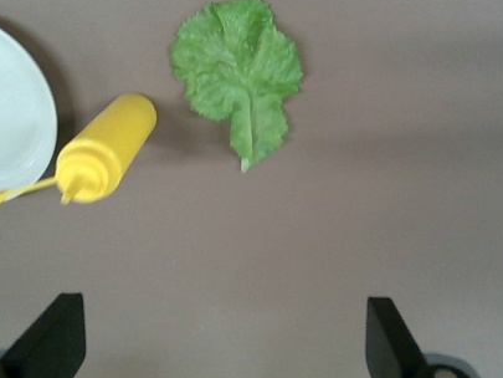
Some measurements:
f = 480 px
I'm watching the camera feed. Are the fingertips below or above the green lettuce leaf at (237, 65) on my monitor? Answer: In the photo, the fingertips are below the green lettuce leaf at (237, 65).
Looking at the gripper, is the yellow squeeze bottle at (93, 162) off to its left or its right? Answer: Left, as far as I can tell.
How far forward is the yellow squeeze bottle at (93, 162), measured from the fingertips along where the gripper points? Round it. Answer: Approximately 18 centimetres.
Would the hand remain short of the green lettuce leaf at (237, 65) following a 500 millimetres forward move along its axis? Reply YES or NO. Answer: NO
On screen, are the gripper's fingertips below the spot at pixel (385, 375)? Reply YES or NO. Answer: NO.
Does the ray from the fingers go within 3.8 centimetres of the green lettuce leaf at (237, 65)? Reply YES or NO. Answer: NO
